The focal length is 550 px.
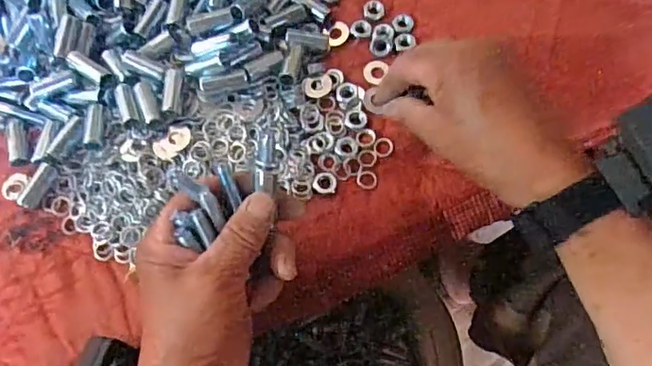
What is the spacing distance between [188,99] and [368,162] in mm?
138

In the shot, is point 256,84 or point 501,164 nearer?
point 501,164

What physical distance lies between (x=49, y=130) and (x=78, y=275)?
110mm

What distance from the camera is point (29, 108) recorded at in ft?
1.355

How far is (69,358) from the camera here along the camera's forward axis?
35.5 cm

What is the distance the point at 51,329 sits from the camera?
0.359 m

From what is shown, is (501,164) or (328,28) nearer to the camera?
(501,164)

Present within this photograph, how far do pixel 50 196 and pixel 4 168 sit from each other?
4.8 cm

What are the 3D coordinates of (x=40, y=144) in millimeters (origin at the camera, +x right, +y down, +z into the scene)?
(-206, -28, 396)

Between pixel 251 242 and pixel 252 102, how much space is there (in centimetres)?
13.8

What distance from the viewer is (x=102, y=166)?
15.13 inches

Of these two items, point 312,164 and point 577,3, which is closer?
point 312,164

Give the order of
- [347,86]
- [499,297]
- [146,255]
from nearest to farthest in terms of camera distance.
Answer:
[146,255] → [347,86] → [499,297]

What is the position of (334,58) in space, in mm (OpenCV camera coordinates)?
(6, -96, 425)

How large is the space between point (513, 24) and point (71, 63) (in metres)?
0.338

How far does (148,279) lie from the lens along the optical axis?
0.294 metres

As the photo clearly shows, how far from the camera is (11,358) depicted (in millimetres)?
355

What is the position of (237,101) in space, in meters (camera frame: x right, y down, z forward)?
(-0.064, -0.060, 0.400)

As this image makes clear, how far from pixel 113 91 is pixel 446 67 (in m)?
0.236

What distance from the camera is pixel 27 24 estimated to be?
42.4 cm

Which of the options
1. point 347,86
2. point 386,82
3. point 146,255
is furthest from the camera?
point 347,86

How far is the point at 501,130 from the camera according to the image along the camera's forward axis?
30.7cm

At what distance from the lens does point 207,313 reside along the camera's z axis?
0.280 meters
